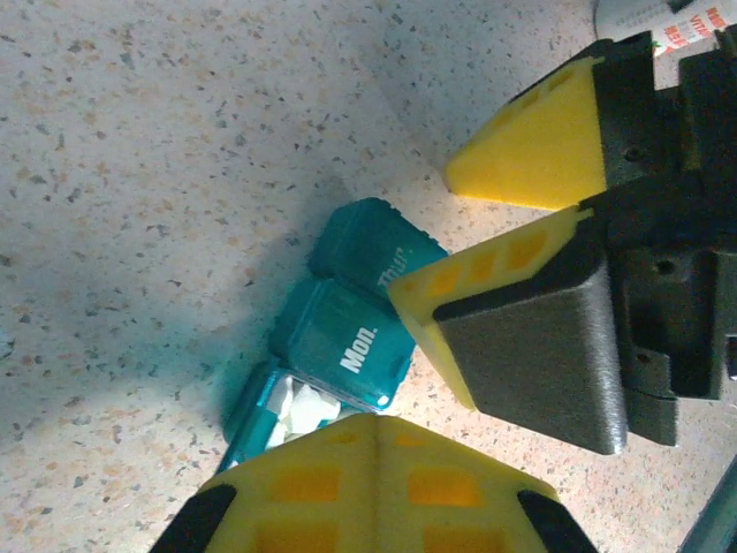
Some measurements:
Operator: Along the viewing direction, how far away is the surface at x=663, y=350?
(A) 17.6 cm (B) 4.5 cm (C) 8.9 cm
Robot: C
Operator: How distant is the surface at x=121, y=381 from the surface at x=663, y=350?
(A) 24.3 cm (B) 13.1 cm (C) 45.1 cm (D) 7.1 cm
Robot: B
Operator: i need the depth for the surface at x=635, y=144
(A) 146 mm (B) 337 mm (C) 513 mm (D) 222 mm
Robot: A
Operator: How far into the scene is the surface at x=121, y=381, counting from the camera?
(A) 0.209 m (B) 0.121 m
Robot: B
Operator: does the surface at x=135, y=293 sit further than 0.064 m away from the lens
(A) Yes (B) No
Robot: A
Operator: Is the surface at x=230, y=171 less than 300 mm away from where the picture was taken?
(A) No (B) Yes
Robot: B
